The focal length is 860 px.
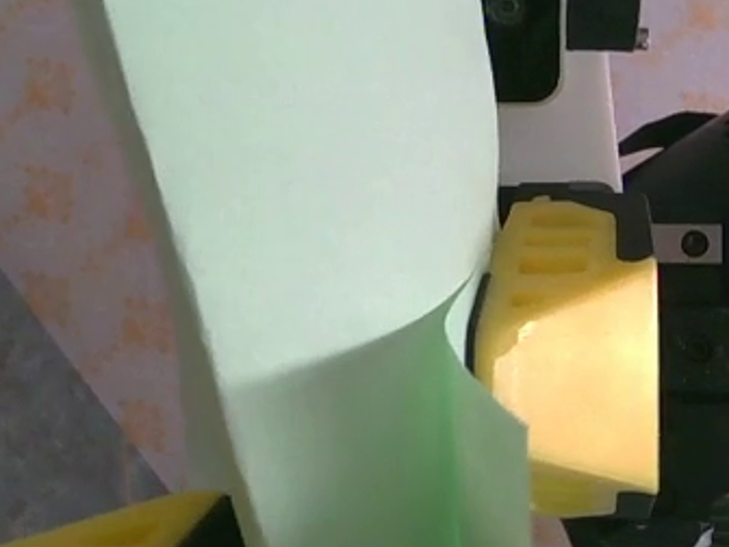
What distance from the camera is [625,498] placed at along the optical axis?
132 millimetres

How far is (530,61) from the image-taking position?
18.2 cm

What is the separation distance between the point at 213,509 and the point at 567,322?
52 millimetres

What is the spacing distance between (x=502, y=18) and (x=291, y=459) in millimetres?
124

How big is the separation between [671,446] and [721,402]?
15 millimetres

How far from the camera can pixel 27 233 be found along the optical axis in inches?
31.34

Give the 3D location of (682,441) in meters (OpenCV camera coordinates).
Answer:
(0.070, 0.037, 0.184)

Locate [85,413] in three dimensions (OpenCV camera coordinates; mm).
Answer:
(-215, 108, 704)

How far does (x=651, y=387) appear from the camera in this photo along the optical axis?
122mm

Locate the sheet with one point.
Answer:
(261, 16)

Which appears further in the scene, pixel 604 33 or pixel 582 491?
pixel 604 33

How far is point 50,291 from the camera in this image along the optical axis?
801 mm

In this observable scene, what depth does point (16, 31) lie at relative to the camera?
76.5 centimetres

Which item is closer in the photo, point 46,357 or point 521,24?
point 521,24

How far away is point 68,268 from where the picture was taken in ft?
2.605

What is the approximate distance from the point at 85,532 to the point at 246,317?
0.082 feet

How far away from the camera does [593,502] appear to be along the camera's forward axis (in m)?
0.137
